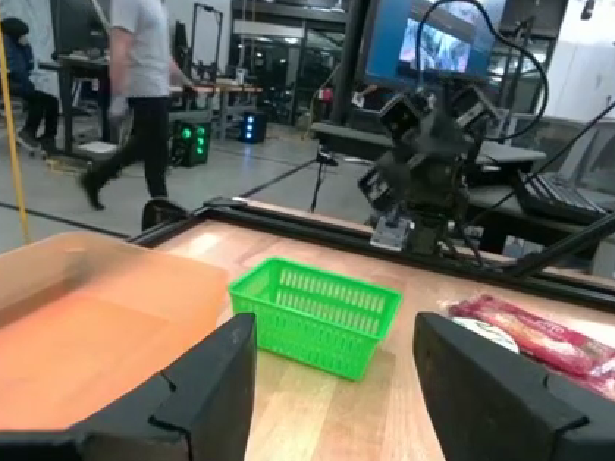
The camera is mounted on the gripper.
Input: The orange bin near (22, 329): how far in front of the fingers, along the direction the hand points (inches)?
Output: 11.1 in.
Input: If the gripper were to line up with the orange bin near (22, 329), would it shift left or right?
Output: Left.
